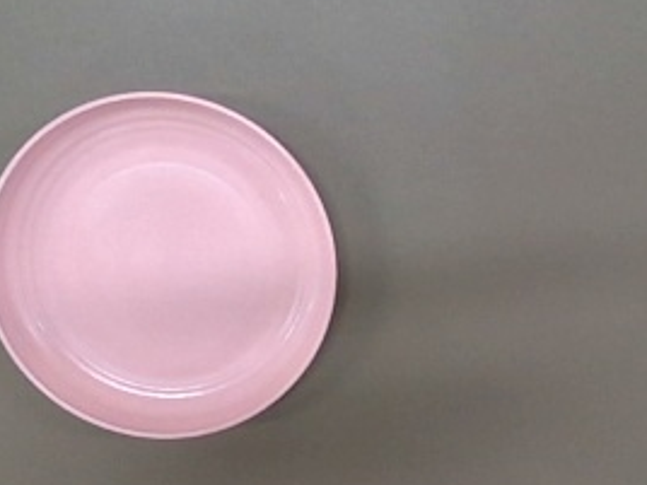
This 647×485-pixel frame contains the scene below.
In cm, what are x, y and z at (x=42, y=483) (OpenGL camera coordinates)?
(-17.3, -14.9, -57.2)

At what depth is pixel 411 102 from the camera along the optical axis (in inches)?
20.78

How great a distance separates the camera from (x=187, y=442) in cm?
56.6

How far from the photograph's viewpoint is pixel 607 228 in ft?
1.769

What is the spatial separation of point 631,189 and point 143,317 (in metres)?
0.292

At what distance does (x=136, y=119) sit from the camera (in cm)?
52.0

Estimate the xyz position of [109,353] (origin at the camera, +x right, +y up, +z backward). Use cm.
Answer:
(-12.6, -6.6, -55.2)

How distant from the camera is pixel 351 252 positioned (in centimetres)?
54.4

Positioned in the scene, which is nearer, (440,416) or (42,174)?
(42,174)

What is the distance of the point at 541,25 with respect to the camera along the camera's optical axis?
0.519 meters

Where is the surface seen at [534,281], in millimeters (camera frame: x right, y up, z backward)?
(124, -23, -545)

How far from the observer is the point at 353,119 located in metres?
0.530

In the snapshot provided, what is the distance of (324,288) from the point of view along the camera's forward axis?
1.727 feet

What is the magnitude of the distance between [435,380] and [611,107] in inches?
7.38

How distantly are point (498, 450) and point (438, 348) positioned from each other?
7.6cm

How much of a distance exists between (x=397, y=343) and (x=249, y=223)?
0.112m

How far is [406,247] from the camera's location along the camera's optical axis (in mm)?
543

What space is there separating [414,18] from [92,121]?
0.605 ft

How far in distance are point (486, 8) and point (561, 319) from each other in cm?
18.4
